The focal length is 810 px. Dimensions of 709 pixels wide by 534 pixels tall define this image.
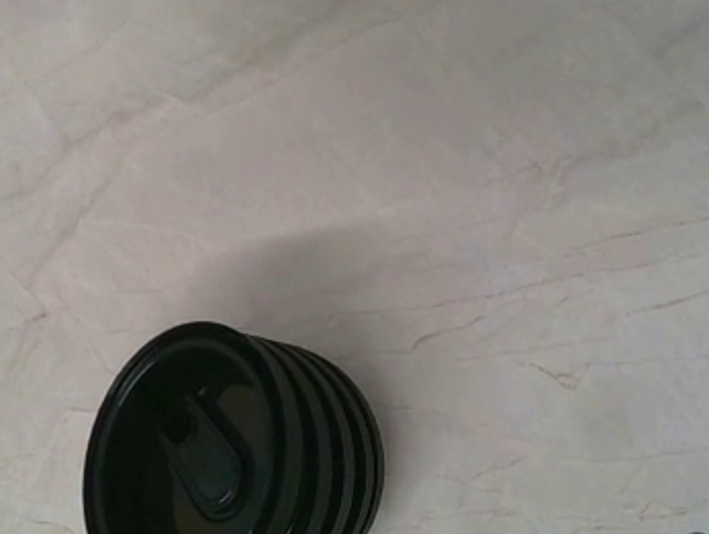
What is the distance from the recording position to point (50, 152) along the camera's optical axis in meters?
0.367

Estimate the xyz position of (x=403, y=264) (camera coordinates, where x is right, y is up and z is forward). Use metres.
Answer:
(0.018, 0.001, 0.311)

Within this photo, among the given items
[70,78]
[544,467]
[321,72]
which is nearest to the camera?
[544,467]

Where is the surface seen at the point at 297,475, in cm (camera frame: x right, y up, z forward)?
(-1.7, -6.2, 23.7)

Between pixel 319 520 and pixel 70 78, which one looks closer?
pixel 319 520

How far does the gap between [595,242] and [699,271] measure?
0.034 metres

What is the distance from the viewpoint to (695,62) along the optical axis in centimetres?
29.4

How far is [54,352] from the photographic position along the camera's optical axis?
349 millimetres

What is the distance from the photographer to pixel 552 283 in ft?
0.966

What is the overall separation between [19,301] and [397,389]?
18.3cm

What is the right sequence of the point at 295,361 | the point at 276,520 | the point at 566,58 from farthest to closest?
the point at 566,58 → the point at 295,361 → the point at 276,520

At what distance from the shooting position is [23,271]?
361 millimetres

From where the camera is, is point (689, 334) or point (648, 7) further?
point (648, 7)

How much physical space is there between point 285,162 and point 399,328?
84mm

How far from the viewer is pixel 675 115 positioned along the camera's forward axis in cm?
29.3

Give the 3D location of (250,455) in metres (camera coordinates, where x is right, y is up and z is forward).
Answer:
(-0.034, -0.062, 0.260)

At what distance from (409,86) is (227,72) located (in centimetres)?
8.1

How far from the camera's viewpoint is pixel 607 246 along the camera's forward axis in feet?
0.956

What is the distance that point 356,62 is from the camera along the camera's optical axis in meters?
0.330

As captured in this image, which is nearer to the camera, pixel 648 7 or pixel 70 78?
pixel 648 7

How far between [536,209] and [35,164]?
22.9 centimetres

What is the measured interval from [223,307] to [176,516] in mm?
90

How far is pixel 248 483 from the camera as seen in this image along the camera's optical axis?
0.256 meters
